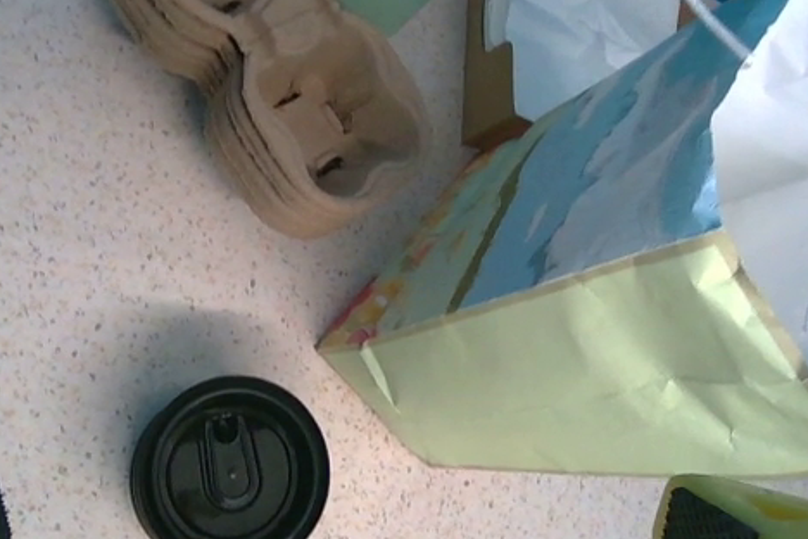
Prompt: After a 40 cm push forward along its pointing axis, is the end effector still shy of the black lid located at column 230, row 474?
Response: No

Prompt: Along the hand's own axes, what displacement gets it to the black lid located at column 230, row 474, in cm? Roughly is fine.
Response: It's 5 cm left, 17 cm down and 18 cm forward in the gripper's frame.

